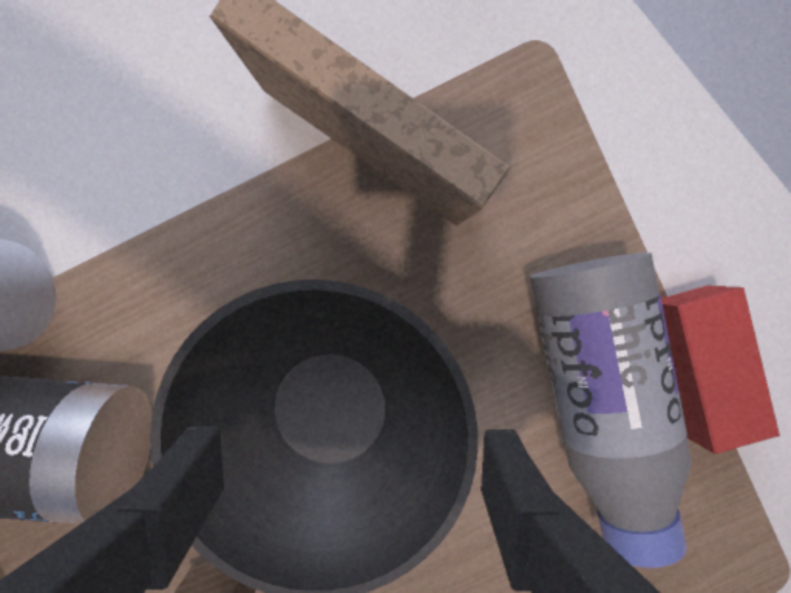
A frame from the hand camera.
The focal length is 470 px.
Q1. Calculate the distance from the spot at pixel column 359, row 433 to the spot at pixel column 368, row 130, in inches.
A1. 5.0 in

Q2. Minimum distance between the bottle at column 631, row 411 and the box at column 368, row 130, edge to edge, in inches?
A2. 1.4 in

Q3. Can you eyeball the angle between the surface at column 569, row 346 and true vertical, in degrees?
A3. 36 degrees

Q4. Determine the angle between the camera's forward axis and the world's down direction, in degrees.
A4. 3 degrees

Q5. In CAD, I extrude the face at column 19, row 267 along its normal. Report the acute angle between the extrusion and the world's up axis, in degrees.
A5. 89 degrees

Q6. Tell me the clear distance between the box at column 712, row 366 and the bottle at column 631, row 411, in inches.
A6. 0.3 in

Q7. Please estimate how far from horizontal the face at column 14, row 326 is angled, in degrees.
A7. 89 degrees

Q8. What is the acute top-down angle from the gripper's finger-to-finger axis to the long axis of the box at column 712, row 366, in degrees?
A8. 73 degrees

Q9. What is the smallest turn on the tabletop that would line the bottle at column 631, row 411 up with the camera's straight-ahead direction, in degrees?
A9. 8 degrees

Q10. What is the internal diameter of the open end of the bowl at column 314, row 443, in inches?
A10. 4.2 in

